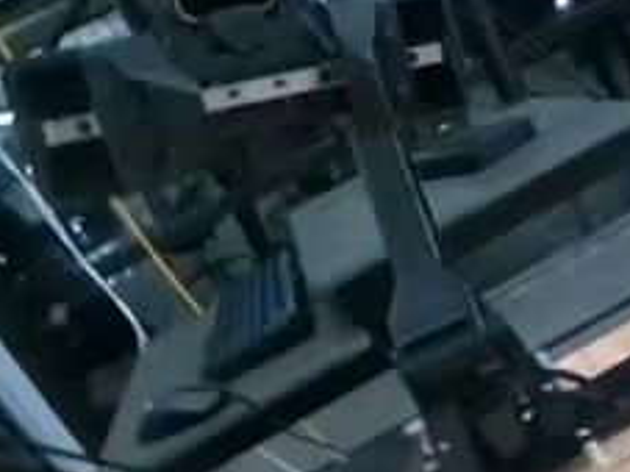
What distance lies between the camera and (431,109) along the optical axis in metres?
0.417

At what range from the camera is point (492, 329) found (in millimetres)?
670

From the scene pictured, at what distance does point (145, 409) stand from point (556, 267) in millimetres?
2814

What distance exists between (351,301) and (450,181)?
0.239 m

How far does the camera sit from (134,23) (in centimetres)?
40.5

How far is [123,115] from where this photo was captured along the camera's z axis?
0.395 m

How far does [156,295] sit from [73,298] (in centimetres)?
32.1

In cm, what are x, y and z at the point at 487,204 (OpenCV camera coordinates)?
(20.6, -3.9, 107.4)

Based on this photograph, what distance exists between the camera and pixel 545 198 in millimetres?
1076

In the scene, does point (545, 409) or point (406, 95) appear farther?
point (545, 409)

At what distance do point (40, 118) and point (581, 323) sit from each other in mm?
2863

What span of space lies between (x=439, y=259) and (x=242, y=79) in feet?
1.114

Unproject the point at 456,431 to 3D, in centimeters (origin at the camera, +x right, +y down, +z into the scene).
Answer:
(11.0, 15.3, 69.7)

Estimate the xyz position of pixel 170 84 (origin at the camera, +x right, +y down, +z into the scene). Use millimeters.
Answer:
(-54, -59, 392)

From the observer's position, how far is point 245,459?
43.82 inches

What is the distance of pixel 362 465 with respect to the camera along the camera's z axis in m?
0.096

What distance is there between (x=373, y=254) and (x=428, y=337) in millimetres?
458

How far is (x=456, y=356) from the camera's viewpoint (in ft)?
2.175

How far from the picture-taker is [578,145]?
42.50 inches
